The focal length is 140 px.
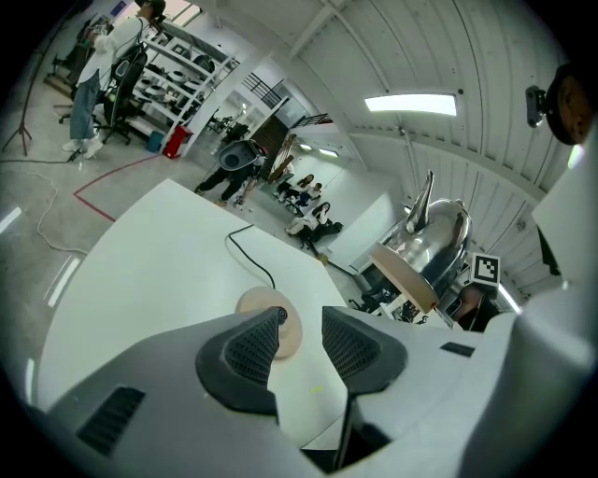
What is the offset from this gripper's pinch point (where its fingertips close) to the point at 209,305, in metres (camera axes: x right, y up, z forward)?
(-0.163, -0.062, 0.096)

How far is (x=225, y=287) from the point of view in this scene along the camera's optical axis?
0.852 feet

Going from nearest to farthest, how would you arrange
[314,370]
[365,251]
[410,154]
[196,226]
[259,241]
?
[314,370]
[196,226]
[259,241]
[410,154]
[365,251]

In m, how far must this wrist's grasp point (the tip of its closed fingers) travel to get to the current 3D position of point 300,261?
0.533

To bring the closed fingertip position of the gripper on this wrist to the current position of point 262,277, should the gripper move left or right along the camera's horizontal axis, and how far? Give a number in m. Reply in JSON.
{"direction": "left", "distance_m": 0.111}

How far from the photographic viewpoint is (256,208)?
294.2cm

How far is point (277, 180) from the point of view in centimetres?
471.3

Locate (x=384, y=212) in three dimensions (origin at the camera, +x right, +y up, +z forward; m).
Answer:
(2.267, 0.708, 3.461)

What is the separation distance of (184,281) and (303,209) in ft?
14.540

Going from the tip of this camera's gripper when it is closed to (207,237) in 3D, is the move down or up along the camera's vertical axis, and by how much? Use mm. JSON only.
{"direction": "up", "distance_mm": 56}

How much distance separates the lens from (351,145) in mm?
3104

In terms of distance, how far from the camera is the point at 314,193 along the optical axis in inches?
163.90

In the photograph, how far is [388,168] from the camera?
3.043 m

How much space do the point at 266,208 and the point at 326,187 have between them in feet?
7.184

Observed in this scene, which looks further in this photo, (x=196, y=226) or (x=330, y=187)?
(x=330, y=187)

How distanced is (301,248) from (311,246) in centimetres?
70.0

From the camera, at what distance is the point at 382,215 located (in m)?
3.507

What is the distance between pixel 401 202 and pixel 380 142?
1.798 metres

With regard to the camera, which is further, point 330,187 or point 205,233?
point 330,187

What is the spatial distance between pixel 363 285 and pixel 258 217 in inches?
169.89

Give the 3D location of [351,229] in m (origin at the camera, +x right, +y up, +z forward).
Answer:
(1.278, 0.233, 3.396)

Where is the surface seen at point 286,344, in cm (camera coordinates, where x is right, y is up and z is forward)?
(-2.7, -20.4, 23.2)

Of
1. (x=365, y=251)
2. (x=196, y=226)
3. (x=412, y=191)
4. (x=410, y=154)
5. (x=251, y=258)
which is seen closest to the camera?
(x=196, y=226)

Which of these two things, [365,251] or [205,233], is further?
[365,251]

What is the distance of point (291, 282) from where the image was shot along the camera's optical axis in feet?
1.504

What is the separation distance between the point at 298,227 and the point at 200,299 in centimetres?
290.9

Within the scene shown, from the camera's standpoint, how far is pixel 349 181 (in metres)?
3.914
